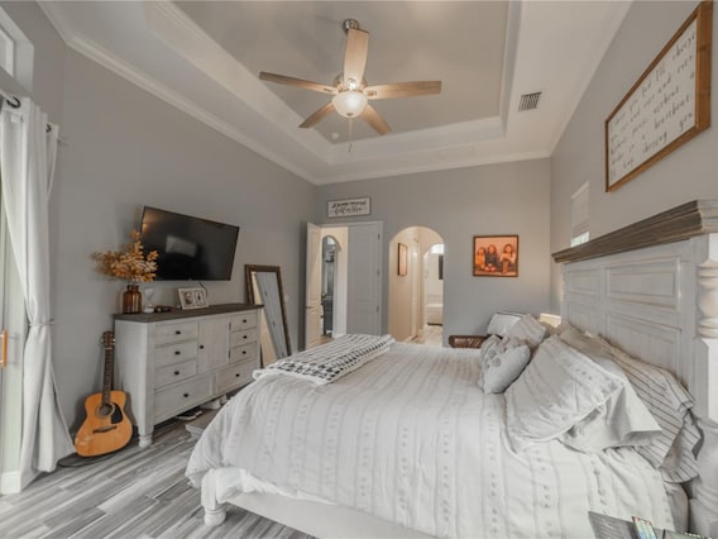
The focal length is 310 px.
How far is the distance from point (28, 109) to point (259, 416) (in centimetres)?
211

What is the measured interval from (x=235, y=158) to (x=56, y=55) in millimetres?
1775

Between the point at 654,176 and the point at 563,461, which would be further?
the point at 654,176

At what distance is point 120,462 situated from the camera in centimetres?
211

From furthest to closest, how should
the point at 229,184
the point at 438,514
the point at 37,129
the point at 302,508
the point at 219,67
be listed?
the point at 229,184, the point at 219,67, the point at 37,129, the point at 302,508, the point at 438,514

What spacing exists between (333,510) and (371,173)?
4451mm

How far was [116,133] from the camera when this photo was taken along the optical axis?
2.48 meters

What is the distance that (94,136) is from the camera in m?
2.32

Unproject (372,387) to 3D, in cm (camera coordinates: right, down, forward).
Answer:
(6, 61, 162)

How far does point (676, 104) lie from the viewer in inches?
55.2

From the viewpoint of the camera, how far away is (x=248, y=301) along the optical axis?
388 centimetres

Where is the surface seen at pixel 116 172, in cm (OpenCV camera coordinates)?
(-198, -79, 248)

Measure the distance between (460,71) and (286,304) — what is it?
3.56 meters

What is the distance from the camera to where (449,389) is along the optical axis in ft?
5.38

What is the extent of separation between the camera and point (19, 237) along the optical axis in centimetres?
172

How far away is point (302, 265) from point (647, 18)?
4.36 m

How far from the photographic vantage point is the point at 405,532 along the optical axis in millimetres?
1279

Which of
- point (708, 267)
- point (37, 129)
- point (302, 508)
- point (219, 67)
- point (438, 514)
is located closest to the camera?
point (708, 267)

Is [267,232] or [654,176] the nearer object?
[654,176]

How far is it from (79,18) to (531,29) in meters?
3.04

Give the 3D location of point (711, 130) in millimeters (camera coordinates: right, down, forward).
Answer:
(1300, -513, 1213)

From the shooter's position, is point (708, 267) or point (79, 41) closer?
point (708, 267)

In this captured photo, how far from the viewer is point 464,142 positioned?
4.01 meters
